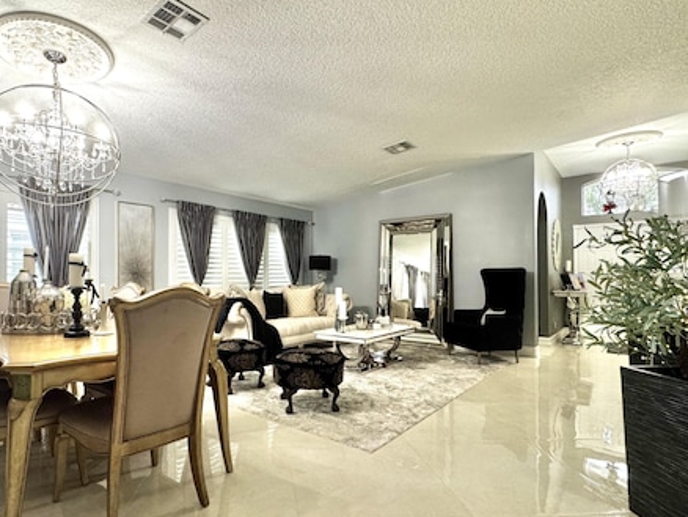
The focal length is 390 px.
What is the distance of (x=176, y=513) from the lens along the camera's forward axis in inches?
68.1

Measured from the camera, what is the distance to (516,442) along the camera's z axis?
2.85 metres

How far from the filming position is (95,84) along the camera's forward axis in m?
2.75

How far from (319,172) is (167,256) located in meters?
2.53

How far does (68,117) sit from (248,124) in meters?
1.62

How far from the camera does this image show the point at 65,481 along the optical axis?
75.8 inches

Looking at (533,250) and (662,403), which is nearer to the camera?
(662,403)

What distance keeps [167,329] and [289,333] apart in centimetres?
372

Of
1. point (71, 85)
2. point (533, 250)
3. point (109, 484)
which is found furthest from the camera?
point (533, 250)

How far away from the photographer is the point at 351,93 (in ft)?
11.0

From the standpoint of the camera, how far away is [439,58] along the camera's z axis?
9.55ft

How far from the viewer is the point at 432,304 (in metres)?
6.86

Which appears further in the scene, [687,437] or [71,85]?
[71,85]

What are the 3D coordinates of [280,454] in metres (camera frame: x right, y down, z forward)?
(-0.42, 1.25, 2.41)

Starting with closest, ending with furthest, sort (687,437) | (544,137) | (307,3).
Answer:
(687,437)
(307,3)
(544,137)

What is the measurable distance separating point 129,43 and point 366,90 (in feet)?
5.90

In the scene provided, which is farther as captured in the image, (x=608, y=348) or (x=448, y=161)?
(x=448, y=161)

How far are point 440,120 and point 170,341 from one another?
11.5 feet

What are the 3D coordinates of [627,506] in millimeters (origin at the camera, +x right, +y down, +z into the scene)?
(1364, 1227, 2108)

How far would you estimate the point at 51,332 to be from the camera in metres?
2.08

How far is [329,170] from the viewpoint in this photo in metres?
5.66

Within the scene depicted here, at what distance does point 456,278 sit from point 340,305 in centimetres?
265

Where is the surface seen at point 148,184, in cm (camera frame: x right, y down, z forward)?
(-276, -103, 518)
